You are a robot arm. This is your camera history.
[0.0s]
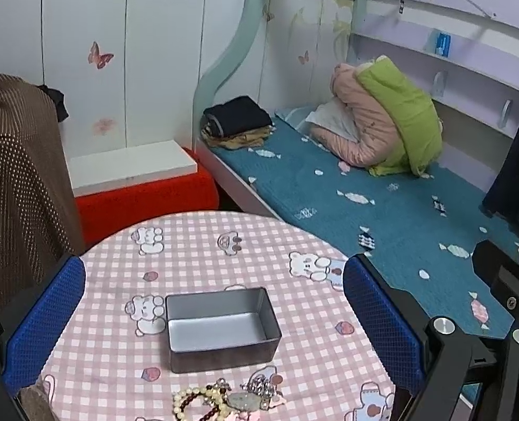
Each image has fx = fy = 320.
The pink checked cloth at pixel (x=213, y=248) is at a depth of 61.5 cm.
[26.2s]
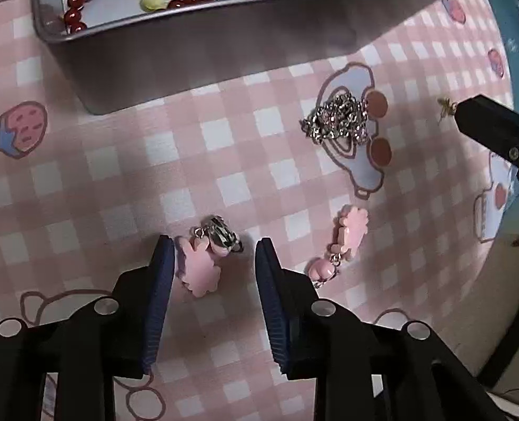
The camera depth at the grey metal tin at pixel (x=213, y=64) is 10.5 cm.
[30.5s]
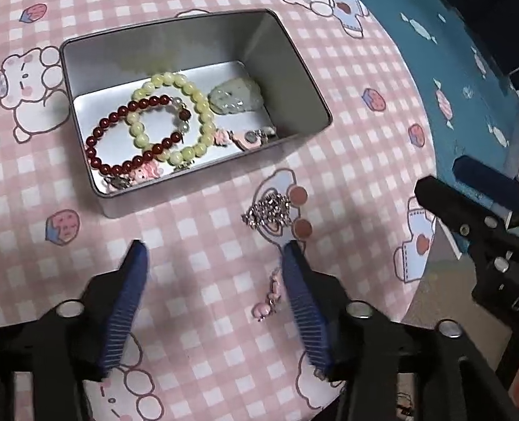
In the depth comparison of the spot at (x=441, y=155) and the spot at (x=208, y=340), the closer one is the spot at (x=208, y=340).
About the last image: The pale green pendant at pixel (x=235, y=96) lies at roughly 23.7 cm from the camera.
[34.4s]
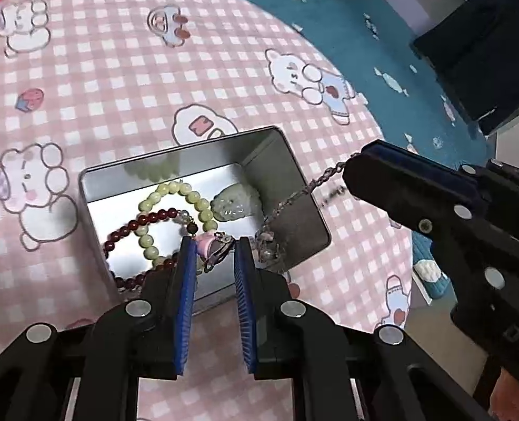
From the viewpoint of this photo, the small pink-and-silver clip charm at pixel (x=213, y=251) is 13.5 cm away.
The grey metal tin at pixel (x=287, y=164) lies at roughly 23.5 cm from the camera.
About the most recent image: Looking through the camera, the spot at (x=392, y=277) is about 34.1 cm away.
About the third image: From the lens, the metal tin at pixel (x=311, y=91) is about 19.6 cm away.
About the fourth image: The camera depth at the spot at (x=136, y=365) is 6.6 cm.
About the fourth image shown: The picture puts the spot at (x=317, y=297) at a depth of 28.6 cm.
